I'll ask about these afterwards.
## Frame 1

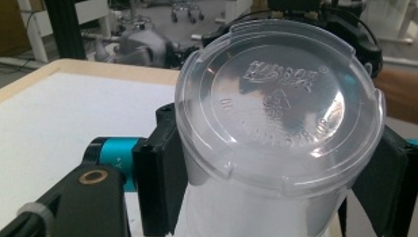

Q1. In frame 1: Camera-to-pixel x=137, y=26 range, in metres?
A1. 2.79 metres.

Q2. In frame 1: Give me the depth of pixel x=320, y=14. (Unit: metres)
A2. 0.22 metres.

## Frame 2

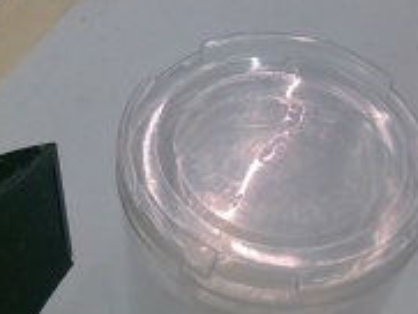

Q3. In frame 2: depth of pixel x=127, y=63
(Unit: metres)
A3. 0.36 metres.

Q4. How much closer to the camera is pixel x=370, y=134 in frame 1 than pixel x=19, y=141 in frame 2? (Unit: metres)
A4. 0.25 metres.

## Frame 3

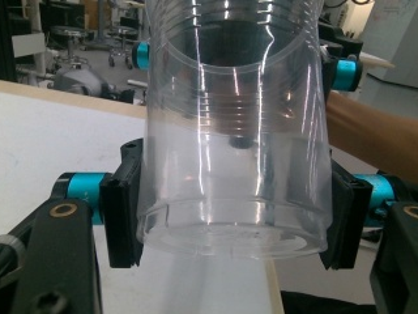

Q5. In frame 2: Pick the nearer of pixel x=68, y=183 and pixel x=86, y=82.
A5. Pixel x=68, y=183.

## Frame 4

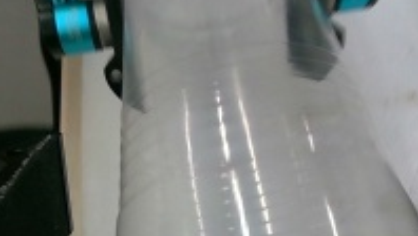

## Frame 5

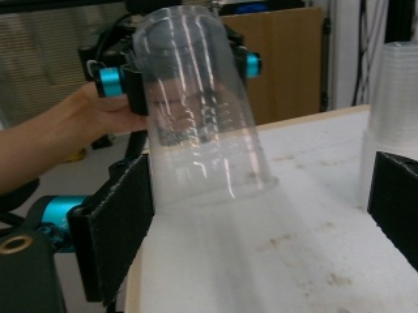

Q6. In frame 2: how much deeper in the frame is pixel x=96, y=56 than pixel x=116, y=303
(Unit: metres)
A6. 0.11 metres.

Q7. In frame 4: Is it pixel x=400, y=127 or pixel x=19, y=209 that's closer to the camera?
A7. Pixel x=19, y=209.

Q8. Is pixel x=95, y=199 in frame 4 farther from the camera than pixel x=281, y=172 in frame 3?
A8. Yes.

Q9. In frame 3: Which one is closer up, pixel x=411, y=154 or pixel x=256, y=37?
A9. Pixel x=256, y=37.

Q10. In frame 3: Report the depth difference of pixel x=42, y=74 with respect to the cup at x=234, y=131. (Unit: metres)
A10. 2.36 metres.

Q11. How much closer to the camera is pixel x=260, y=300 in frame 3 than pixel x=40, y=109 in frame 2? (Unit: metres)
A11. 0.09 metres.

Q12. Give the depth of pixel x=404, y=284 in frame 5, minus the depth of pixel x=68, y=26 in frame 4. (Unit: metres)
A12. 0.09 metres.

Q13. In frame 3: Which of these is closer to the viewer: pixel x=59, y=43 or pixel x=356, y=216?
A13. Pixel x=356, y=216.

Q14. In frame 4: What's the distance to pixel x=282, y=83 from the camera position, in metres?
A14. 0.11 metres.

